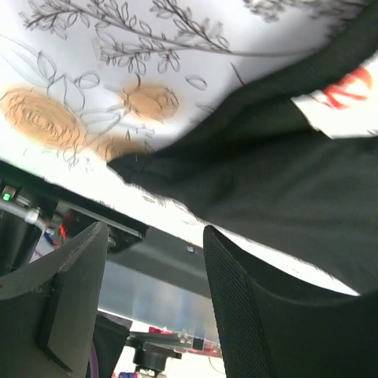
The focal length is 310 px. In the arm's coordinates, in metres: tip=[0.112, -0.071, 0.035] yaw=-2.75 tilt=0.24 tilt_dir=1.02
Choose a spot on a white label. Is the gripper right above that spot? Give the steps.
White label: at (358, 86)
Where the gripper would land: (159, 196)
Error right in the picture ≈ 0.056 m
Error up in the picture ≈ 0.080 m
Picture right, in the arm's axes = (cos(yaw), sin(yaw)) = (cos(-2.75), sin(-2.75)) = (-0.924, -0.382)
Picture up, in the arm's axes = (-sin(yaw), cos(yaw)) = (0.382, -0.924)
Move = error right · picture right + error up · picture up = 0.056 · (-0.924, -0.382) + 0.080 · (0.382, -0.924) = (-0.021, -0.095) m
Target = tip + move = (0.112, -0.071) + (-0.021, -0.095) = (0.091, -0.166) m
Length of the move = √((-0.021)² + (-0.095)²) = 0.097 m
Lined up (within 0.02 m)? 0.097 ≥ 0.02, so no
